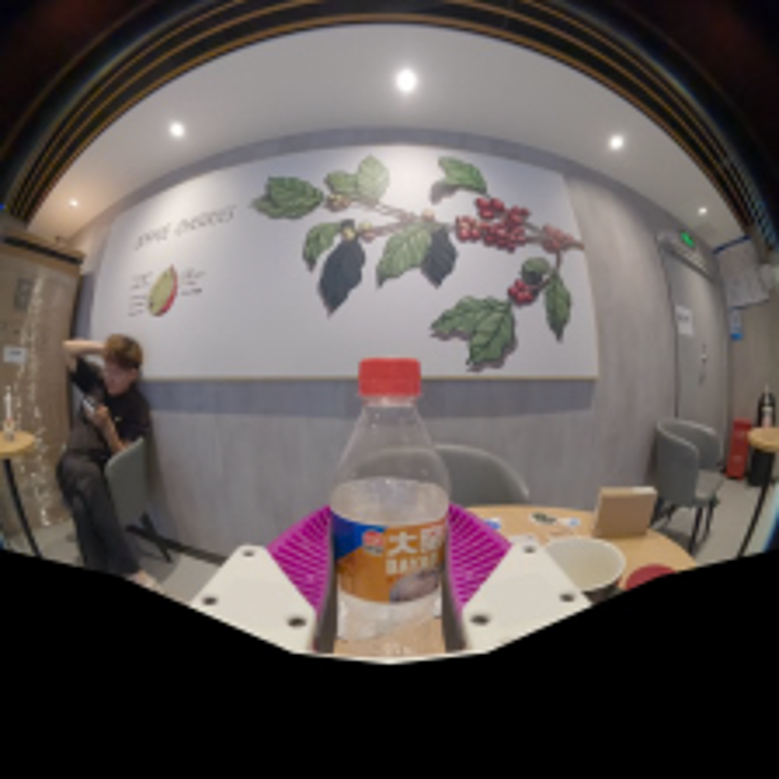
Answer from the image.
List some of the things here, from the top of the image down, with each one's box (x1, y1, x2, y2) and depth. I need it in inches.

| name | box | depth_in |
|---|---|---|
| gray chair | [435, 442, 529, 508] | 42.1 |
| brown cardboard box | [591, 487, 657, 539] | 12.7 |
| white bowl | [546, 539, 626, 602] | 7.0 |

